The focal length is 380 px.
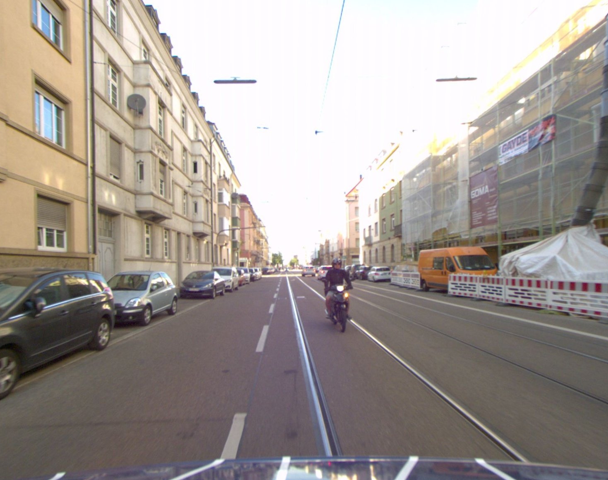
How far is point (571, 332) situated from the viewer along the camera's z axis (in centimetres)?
884

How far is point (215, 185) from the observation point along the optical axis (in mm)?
41206

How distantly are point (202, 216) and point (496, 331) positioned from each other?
2529cm

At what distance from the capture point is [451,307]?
46.2ft

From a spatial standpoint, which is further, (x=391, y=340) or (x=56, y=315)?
(x=391, y=340)

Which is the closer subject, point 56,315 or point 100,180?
point 56,315

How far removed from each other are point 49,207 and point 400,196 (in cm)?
3532

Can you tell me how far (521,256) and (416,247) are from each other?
2046cm

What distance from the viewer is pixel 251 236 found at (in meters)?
79.3

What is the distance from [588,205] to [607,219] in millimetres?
3891

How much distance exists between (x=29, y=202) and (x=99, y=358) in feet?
21.0

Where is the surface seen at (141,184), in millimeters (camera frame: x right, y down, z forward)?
(-8137, -2725, 18623)

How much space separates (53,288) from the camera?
232 inches

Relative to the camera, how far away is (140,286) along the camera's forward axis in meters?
12.1

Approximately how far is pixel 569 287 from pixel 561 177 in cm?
661

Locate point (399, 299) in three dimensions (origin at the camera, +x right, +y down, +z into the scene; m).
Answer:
(4.27, 2.74, 17.07)

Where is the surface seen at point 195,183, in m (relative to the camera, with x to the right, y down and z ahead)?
(-8.82, -4.50, 30.43)

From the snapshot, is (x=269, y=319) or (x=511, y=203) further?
(x=511, y=203)

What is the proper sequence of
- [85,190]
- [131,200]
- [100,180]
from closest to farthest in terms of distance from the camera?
1. [85,190]
2. [100,180]
3. [131,200]

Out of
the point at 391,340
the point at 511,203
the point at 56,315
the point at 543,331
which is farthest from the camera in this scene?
the point at 511,203

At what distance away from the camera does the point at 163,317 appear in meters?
12.5

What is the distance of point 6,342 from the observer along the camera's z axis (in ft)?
14.8

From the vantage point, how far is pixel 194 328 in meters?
10.3
